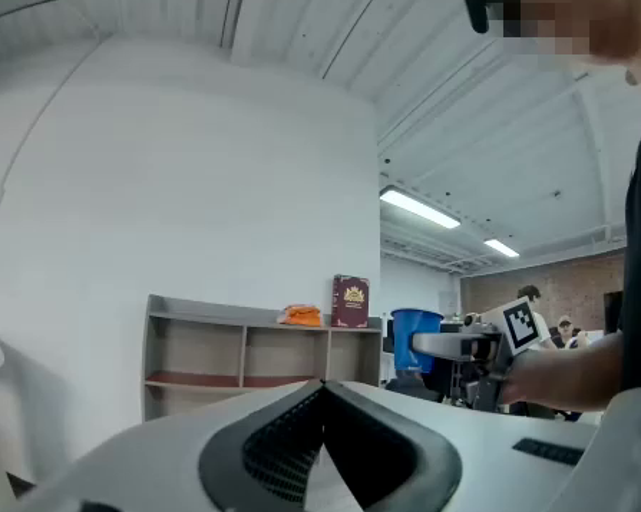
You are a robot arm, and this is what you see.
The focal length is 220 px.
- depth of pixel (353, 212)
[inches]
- Its depth is about 44.6 inches.
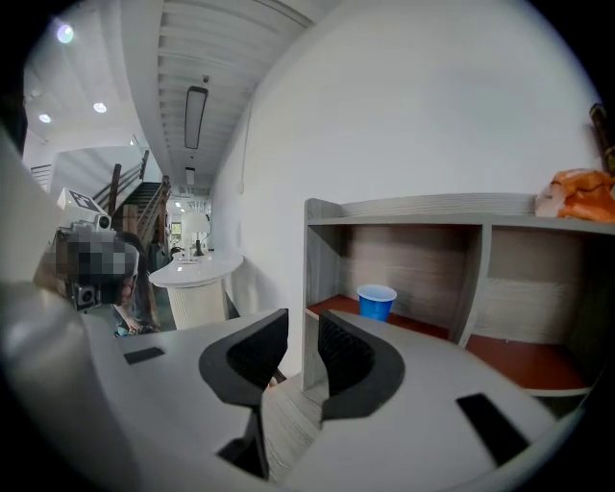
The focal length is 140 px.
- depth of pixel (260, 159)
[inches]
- Its depth is about 33.8 inches.
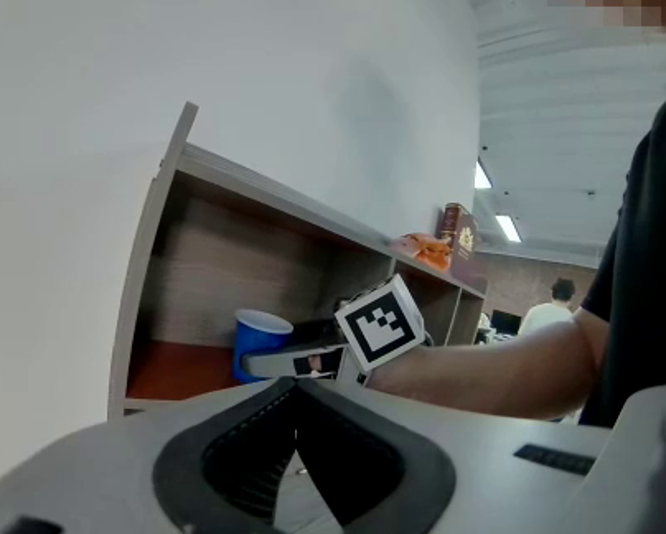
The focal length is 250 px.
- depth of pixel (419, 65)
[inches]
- Its depth is about 23.4 inches.
